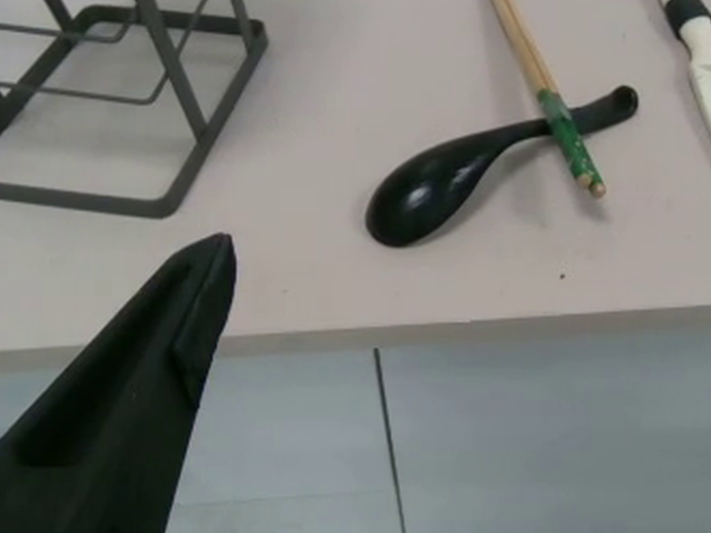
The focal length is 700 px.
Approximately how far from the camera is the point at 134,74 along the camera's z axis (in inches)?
16.29

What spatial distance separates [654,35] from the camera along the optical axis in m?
0.400

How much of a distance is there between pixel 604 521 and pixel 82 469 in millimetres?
542

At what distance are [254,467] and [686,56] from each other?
13.84 inches

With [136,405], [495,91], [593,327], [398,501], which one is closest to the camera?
[136,405]

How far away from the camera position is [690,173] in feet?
1.048

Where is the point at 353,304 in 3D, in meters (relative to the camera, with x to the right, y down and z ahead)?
(-0.001, 0.016, 0.289)

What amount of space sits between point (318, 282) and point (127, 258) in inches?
3.44

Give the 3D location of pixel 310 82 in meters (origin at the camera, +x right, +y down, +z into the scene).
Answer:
(-0.024, -0.101, 0.394)

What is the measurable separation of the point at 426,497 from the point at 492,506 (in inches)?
2.19

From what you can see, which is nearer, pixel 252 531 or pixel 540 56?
pixel 540 56

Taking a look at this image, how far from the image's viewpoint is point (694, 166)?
1.059 feet

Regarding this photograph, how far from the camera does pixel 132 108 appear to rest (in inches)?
15.49

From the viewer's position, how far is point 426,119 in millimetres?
365

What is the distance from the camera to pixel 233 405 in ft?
1.191

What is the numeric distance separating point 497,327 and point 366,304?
0.054m

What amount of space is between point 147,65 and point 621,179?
27.1cm

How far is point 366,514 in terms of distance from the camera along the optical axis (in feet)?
1.656

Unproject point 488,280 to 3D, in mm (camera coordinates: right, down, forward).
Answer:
(56, 6, 289)

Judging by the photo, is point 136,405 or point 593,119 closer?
point 136,405

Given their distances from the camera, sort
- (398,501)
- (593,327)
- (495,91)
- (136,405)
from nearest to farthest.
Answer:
1. (136,405)
2. (593,327)
3. (495,91)
4. (398,501)

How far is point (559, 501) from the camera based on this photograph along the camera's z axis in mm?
493

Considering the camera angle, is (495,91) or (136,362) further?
(495,91)
